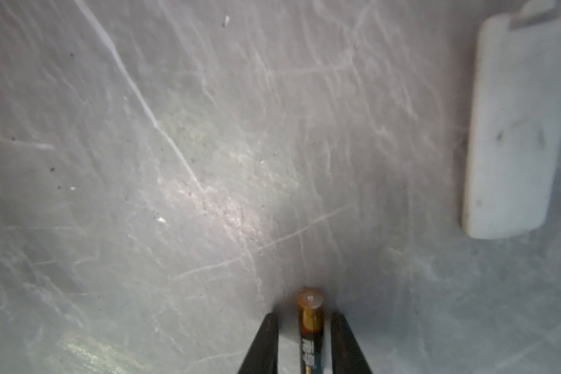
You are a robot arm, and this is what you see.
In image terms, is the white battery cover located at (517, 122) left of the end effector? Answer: no
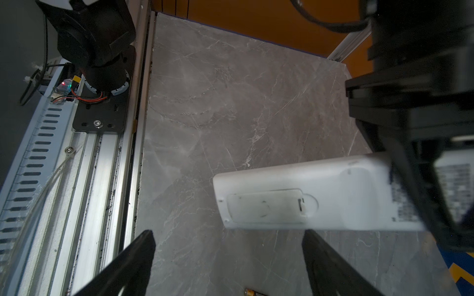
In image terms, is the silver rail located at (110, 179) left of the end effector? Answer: yes
